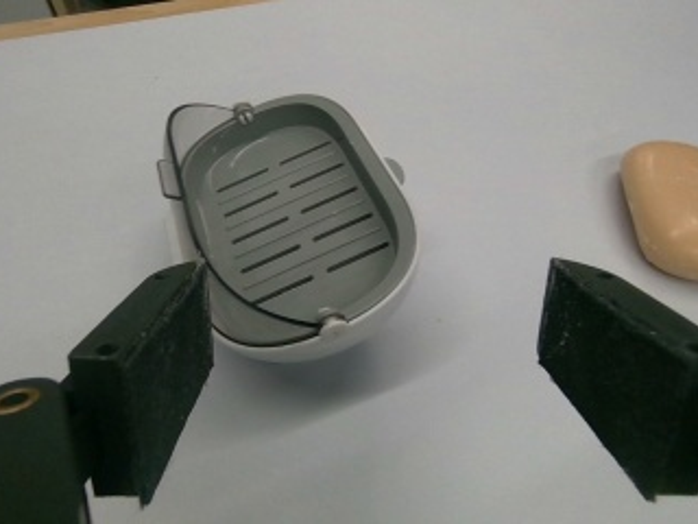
- The soap at (692, 208) and the dish at (291, 223): which one is nearer to the camera?
- the dish
- At what distance from the camera does the spot at pixel (315, 483) appear?
- around 6.6 inches
- how far is it the dish at (291, 223) to the soap at (692, 208)
- around 7.5 inches
- What distance separates the spot at pixel (437, 330) from the camera?
- around 8.2 inches
